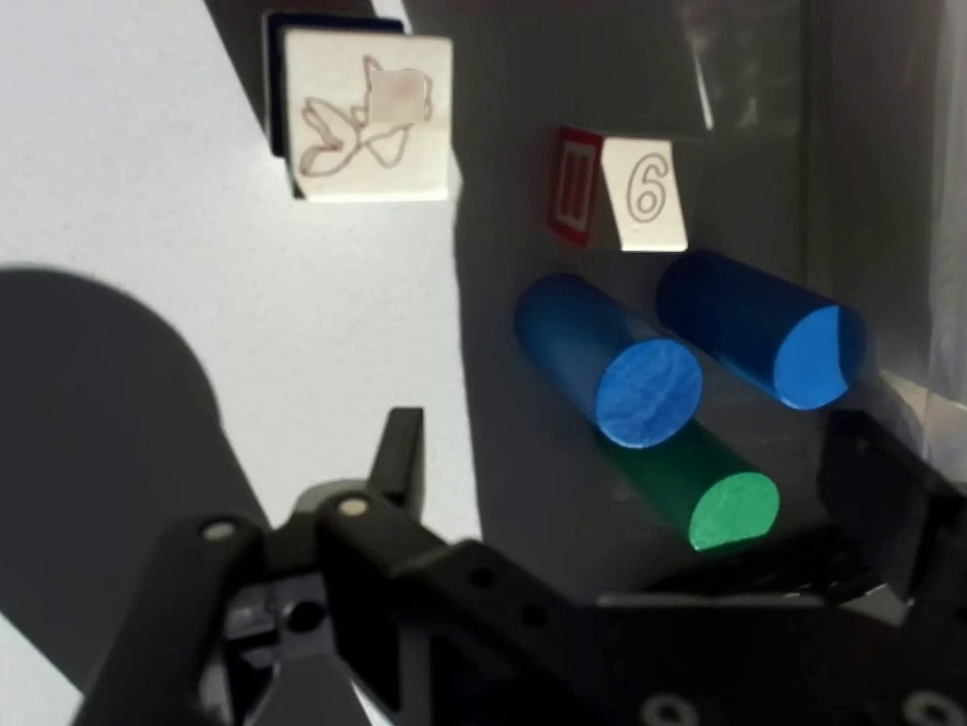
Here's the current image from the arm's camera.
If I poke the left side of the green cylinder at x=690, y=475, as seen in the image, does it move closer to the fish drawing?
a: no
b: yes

a

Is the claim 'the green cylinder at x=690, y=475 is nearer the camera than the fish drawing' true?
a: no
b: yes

a

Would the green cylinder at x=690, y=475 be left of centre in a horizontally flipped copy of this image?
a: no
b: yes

b

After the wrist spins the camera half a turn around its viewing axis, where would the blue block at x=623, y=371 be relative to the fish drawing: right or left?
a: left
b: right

a

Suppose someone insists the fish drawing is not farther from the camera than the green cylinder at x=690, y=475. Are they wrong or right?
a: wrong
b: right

b

